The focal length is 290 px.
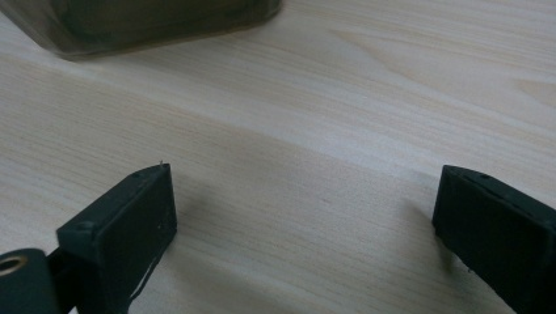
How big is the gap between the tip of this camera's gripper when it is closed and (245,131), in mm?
28

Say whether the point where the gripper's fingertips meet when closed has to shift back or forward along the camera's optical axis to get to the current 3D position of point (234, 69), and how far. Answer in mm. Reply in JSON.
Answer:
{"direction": "forward", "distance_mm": 21}

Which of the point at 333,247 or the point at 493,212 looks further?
the point at 333,247

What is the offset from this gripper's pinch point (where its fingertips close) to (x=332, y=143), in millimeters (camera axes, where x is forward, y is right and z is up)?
(2, 13, 12)

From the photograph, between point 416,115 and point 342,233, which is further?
point 416,115

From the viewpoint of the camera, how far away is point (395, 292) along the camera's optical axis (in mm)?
89

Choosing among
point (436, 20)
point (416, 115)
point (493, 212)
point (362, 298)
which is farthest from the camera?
point (436, 20)

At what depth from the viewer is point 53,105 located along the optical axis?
12.5 cm

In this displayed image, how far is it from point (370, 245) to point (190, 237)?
0.201ft

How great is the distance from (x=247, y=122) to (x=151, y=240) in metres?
0.06

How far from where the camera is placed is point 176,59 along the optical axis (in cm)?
13.7

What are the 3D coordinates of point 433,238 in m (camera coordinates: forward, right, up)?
(0.097, 0.053, -0.028)

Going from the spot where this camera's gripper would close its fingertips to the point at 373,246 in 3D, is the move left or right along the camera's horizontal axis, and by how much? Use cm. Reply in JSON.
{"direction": "right", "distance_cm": 2.3}

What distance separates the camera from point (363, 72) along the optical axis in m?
0.13

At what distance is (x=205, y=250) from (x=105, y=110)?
0.08 m

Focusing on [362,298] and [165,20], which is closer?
[362,298]

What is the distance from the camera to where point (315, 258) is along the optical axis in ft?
0.31

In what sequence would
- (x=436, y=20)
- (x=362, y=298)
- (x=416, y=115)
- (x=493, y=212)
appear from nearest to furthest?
(x=493, y=212) < (x=362, y=298) < (x=416, y=115) < (x=436, y=20)

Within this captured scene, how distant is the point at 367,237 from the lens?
0.10 m

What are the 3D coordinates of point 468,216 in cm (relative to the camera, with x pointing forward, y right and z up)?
(7.2, 4.9, -1.5)

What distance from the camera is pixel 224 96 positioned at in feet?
0.41

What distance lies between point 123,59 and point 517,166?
177 mm

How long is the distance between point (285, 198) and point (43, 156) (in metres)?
0.10

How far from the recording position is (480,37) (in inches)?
5.59

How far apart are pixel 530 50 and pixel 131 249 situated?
0.19 m

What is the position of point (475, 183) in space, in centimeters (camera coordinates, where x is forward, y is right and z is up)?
(7.0, 4.9, -0.7)

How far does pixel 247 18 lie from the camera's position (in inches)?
5.75
